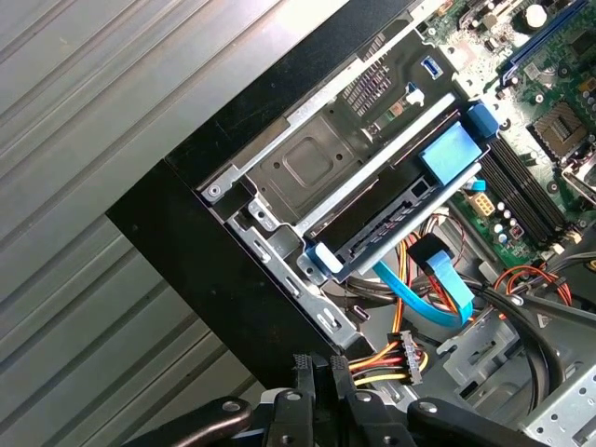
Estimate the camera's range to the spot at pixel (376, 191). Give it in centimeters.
18.9 cm
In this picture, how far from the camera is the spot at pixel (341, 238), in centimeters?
18.8 cm
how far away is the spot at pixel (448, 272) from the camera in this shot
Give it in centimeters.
17.2 cm
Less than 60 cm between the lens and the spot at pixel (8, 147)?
Yep
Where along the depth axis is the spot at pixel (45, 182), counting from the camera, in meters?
0.326 m
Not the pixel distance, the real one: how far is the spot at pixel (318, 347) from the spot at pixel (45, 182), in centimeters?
29.9 cm
